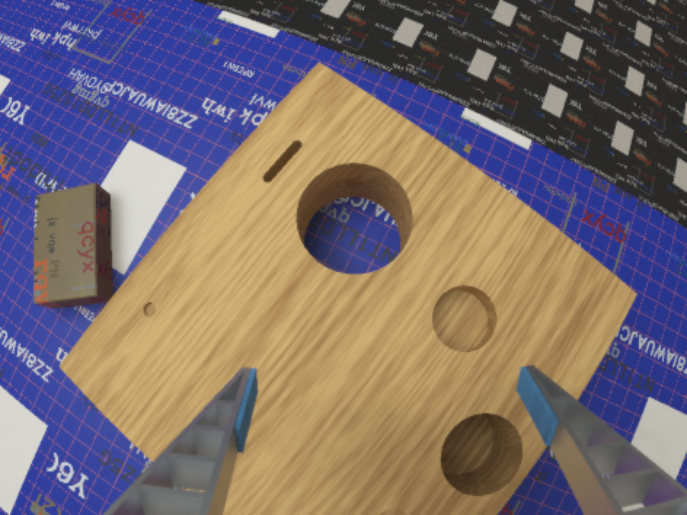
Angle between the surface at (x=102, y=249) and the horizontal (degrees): 89
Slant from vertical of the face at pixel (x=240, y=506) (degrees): 90
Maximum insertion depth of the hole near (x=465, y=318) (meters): 0.015
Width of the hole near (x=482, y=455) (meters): 0.038
